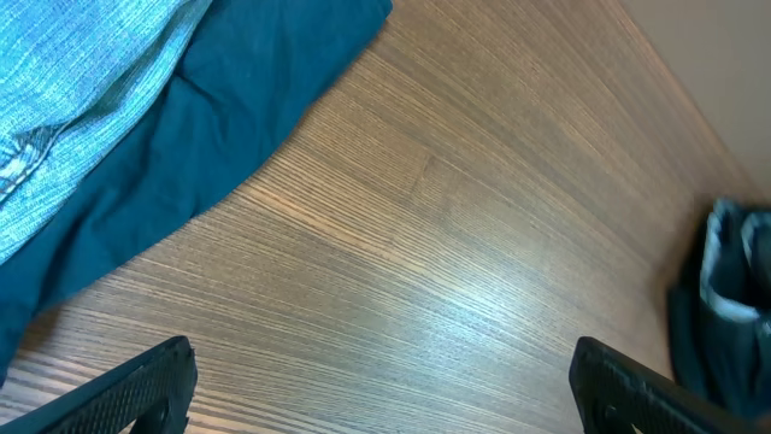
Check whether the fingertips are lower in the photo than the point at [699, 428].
no
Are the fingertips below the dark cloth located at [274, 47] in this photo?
yes
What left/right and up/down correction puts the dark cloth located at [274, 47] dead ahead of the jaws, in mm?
left 68 and up 61
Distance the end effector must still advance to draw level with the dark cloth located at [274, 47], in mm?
188
